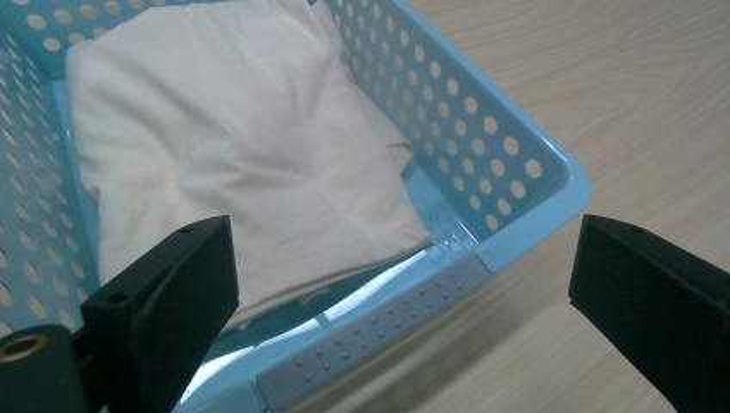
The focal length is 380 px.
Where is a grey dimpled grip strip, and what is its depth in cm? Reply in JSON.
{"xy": [305, 370], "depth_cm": 10.3}
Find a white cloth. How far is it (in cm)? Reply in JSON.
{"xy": [229, 124], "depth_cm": 20.6}
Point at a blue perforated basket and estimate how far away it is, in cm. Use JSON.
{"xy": [498, 184], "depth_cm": 19.2}
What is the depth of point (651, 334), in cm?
7.1
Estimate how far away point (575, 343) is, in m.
0.20
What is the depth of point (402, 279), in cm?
20.7
